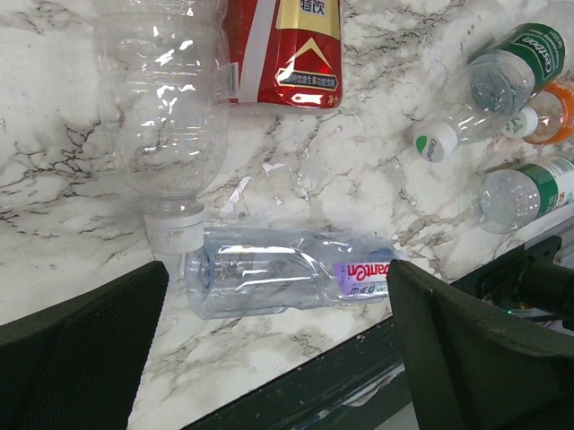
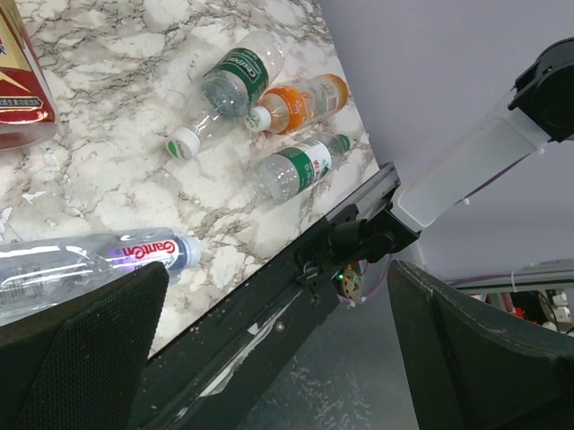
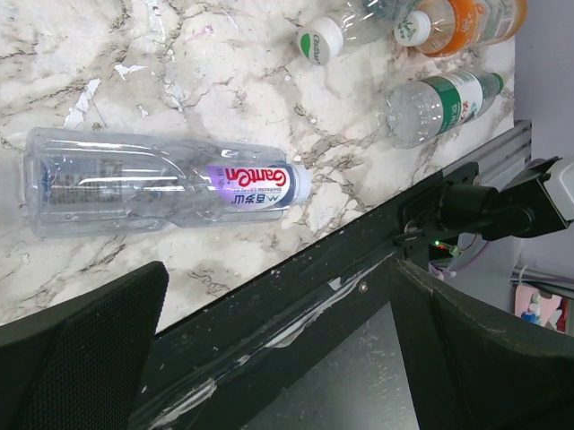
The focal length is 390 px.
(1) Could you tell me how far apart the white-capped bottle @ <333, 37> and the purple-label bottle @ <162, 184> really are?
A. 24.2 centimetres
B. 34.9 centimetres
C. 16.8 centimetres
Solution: C
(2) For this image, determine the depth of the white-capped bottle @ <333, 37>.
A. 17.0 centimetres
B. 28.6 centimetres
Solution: B
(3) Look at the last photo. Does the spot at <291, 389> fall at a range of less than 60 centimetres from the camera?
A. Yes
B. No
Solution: A
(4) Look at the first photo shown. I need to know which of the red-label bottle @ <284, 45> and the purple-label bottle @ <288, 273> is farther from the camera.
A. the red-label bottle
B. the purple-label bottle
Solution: B
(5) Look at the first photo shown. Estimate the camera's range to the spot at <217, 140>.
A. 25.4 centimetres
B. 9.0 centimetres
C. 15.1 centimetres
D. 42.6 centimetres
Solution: A
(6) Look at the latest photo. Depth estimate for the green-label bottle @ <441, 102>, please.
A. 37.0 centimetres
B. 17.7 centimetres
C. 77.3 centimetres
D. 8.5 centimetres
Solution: A
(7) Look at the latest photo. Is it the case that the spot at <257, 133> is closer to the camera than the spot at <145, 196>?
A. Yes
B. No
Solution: B
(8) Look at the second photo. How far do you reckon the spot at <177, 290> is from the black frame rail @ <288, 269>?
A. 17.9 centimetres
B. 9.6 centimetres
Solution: A
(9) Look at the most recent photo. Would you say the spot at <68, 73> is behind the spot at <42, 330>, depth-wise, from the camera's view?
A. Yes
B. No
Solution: A
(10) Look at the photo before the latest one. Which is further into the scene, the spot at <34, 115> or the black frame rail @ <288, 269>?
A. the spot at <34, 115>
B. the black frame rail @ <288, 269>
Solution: B
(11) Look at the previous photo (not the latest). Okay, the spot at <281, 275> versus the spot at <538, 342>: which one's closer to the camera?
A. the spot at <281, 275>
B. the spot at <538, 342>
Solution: B
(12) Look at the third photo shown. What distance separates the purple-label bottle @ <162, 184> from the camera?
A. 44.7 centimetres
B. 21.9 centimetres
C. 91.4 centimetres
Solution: B
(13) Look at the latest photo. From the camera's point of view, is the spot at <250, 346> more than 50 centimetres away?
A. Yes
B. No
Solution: B
